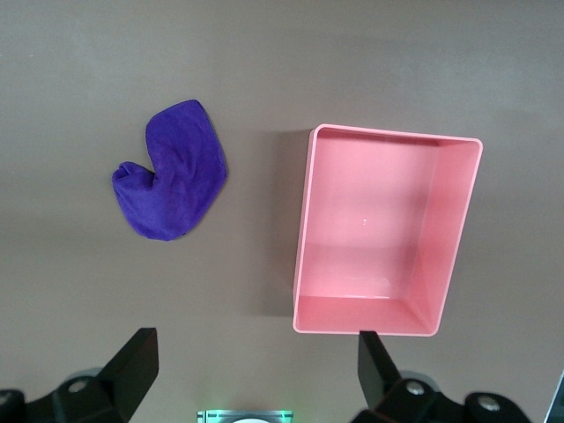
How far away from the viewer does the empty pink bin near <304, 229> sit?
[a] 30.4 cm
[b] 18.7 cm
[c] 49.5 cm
c

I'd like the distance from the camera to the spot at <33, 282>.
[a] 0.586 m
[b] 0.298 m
a

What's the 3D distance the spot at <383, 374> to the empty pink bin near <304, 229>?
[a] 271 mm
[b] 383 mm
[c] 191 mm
b

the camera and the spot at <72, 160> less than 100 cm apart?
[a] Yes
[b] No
a

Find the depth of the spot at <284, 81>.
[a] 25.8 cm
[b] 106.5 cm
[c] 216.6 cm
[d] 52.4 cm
d

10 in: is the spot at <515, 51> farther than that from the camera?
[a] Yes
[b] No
a

